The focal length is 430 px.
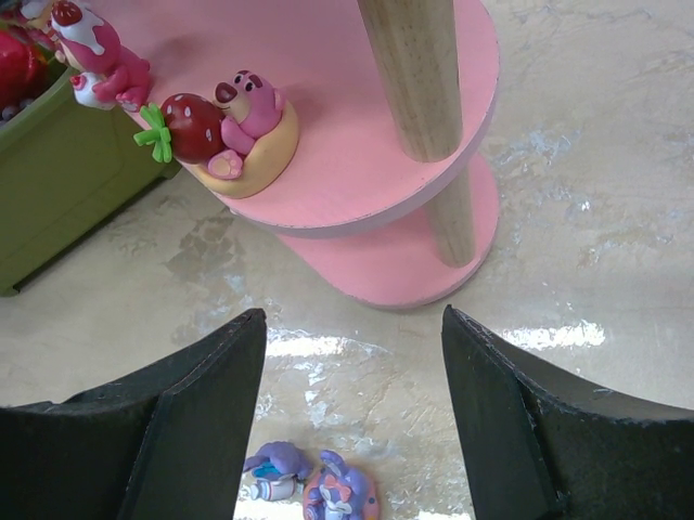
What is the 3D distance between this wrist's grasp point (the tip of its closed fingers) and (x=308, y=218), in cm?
7.5

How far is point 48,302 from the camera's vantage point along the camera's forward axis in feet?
1.66

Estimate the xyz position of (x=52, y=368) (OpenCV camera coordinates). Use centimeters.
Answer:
(-34.0, 11.4, 47.2)

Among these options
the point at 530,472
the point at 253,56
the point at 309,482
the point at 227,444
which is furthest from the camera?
the point at 309,482

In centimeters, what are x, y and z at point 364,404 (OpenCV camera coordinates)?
(0.8, 11.8, 36.4)

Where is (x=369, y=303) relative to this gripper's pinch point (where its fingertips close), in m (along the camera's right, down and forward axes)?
(0.013, 0.014, 0.217)

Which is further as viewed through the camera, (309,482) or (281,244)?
(281,244)

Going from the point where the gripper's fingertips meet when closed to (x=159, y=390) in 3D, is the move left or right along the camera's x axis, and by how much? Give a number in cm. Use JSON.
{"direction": "left", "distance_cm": 3.4}

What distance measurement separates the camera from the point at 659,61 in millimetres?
385

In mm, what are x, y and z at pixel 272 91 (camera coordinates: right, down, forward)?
(-40, -85, 205)

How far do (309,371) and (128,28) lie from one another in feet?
1.00

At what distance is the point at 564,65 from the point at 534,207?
155 millimetres

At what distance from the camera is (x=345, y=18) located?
9.62 inches

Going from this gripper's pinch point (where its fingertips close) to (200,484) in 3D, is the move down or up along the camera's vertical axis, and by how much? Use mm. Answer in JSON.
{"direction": "down", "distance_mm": 27}

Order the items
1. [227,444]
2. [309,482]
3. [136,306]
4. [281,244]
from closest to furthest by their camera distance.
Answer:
[227,444] → [309,482] → [281,244] → [136,306]

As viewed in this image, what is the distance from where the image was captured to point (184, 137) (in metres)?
0.18

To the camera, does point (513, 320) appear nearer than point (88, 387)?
Yes

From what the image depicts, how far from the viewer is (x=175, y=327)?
1.454ft

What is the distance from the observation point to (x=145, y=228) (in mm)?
498

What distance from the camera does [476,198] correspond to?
14.27 inches

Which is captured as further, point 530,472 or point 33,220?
point 33,220

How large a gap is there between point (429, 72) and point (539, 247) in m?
0.26

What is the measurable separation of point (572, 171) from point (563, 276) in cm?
9.8

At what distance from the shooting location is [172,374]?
3.43 inches

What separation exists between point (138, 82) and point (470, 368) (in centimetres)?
26.8

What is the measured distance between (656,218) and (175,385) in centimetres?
38.9

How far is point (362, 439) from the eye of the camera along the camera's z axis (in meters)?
0.36
